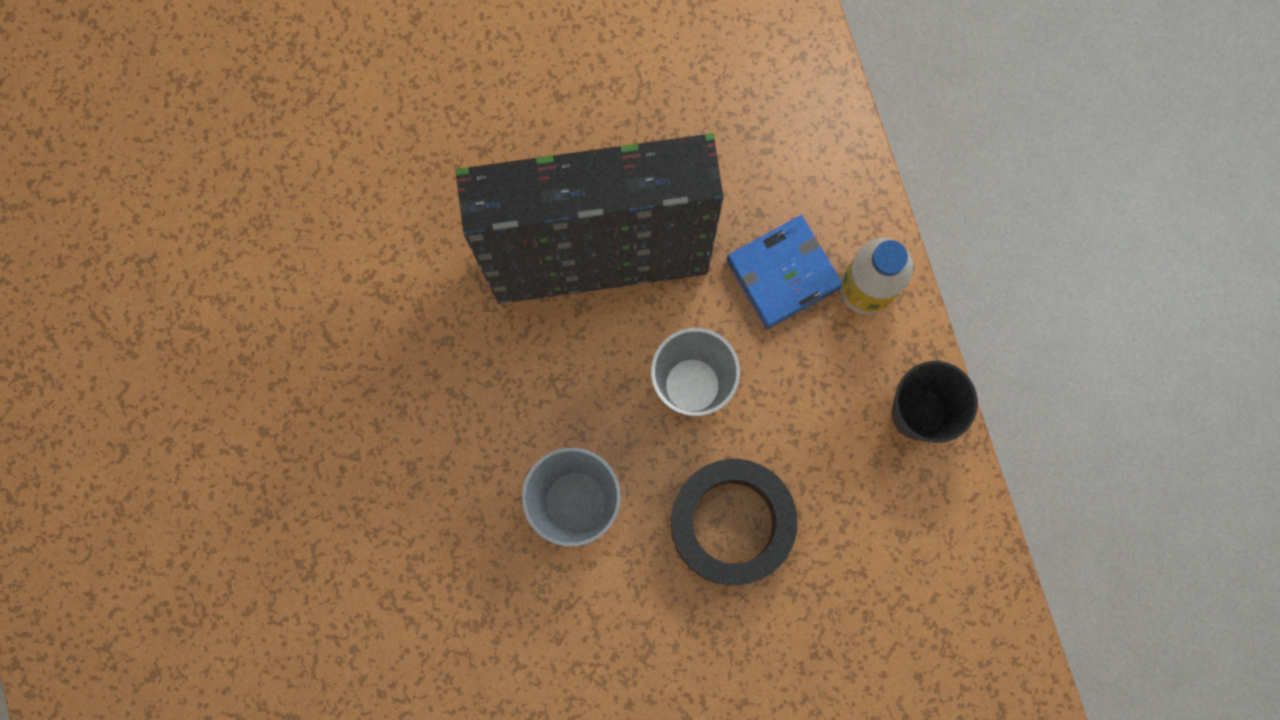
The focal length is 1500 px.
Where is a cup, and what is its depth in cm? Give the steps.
Location: (571, 496)
Edges: (522, 497), (619, 497)
Size in pixels = 619 - 522 = 97 px
Physical size ~ 8.9 cm
Depth = focal length * physical size / size in pixels = 1500 * 8.9 / 97 = 137.6 cm
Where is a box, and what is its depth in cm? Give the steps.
Location: (593, 217)
Edges: (465, 238), (722, 202)
Size in pixels = sqrt((722 - 465)**2 + (238 - 202)**2) = 260 px
Physical size ~ 20.3 cm
Depth = focal length * physical size / size in pixels = 1500 * 20.3 / 260 = 117.1 cm
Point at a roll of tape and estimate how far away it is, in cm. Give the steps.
Location: (775, 504)
Edges: (671, 522), (797, 522)
Size in pixels = 797 - 671 = 126 px
Physical size ~ 11.5 cm
Depth = focal length * physical size / size in pixels = 1500 * 11.5 / 126 = 136.9 cm
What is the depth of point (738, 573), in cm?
135.4
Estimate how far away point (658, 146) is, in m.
1.168
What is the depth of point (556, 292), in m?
1.425
